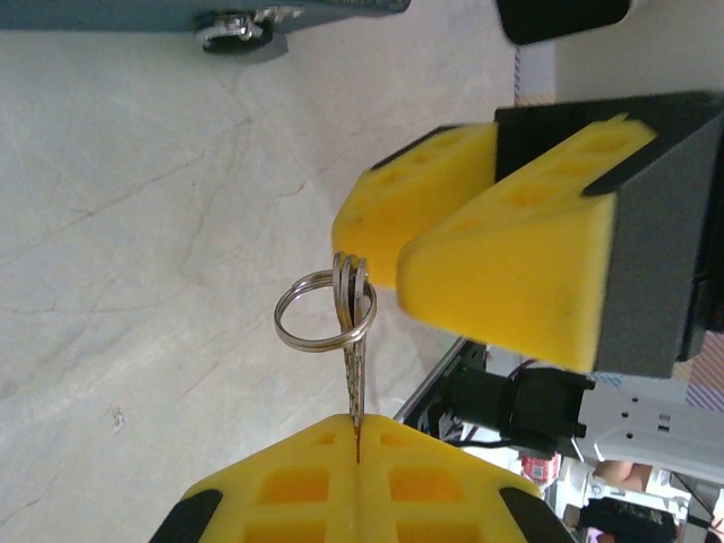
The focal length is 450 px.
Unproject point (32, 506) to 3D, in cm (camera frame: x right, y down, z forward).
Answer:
(-12.6, 9.1, 17.2)

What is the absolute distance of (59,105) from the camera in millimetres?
162

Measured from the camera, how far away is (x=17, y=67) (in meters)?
0.151

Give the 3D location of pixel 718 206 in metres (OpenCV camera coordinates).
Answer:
(0.085, -0.016, 0.103)

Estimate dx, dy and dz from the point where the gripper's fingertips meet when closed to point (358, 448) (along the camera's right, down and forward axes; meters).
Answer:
(0.000, -0.005, -0.018)

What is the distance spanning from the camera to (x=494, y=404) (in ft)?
1.550

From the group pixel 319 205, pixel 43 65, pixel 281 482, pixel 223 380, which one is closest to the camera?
pixel 281 482

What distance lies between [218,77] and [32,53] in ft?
0.263

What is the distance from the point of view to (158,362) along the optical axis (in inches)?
8.25

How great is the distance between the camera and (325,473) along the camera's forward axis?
69 millimetres

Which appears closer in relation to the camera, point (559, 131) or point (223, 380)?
point (559, 131)

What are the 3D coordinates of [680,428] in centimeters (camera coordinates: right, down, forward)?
(28.3, 13.5, 38.2)

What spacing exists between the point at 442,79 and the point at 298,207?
0.234m

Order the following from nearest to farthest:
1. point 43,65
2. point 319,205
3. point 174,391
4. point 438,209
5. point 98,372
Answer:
1. point 438,209
2. point 43,65
3. point 98,372
4. point 174,391
5. point 319,205

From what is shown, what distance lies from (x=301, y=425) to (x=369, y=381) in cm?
8.6

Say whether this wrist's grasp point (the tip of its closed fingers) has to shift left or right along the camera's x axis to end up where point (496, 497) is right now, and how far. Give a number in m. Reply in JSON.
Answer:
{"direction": "right", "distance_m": 0.018}

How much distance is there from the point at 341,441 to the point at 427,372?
409 millimetres

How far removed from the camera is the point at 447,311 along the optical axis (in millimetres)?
87

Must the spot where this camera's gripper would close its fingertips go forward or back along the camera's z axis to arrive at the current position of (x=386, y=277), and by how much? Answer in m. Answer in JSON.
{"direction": "forward", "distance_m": 0.027}

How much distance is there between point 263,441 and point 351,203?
209mm

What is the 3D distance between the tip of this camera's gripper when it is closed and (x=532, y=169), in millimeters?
68

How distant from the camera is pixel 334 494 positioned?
62mm

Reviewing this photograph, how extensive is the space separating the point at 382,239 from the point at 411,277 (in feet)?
0.102

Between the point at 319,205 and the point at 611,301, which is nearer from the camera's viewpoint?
the point at 611,301

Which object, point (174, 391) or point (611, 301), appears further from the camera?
point (174, 391)

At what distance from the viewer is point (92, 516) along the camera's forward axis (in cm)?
19.2

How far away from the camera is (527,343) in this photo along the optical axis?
0.084 meters
